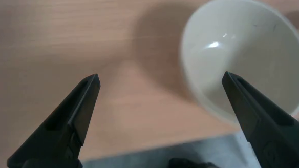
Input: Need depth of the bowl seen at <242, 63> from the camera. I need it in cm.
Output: 25.0 cm
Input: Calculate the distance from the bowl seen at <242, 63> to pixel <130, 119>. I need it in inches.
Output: 7.3 in
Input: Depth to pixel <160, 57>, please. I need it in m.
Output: 0.256 m
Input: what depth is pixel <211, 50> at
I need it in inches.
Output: 10.0 in
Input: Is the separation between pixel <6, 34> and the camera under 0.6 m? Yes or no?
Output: yes
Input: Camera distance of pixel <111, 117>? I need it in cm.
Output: 22.7 cm
